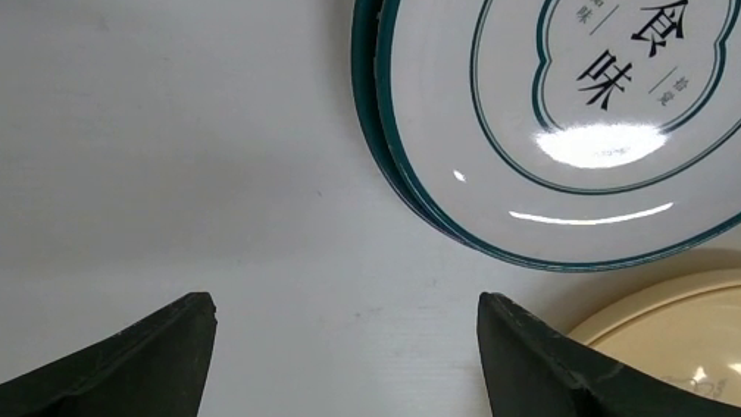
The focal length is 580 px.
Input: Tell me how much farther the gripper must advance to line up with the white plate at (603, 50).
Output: ~3.8 inches
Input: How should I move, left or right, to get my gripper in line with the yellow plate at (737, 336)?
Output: Right
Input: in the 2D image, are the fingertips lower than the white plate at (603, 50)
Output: Yes
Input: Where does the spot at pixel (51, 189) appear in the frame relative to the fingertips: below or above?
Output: Above
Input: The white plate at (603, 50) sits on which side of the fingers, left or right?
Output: Right
